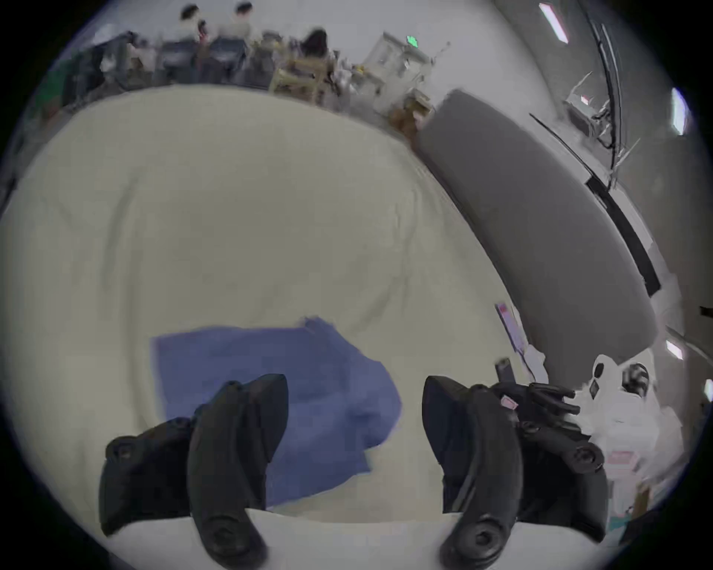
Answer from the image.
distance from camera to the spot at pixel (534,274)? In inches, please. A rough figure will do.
Around 23 inches.
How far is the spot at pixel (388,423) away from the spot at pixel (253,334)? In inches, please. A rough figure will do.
About 8 inches.
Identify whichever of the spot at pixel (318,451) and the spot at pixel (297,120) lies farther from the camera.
The spot at pixel (297,120) is the farther one.
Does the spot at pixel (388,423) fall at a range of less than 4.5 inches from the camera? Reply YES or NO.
NO
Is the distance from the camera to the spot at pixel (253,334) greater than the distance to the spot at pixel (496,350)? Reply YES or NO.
NO
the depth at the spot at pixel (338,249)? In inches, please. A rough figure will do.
Looks like 14 inches.
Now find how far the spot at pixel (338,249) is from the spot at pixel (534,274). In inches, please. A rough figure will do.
My estimate is 28 inches.
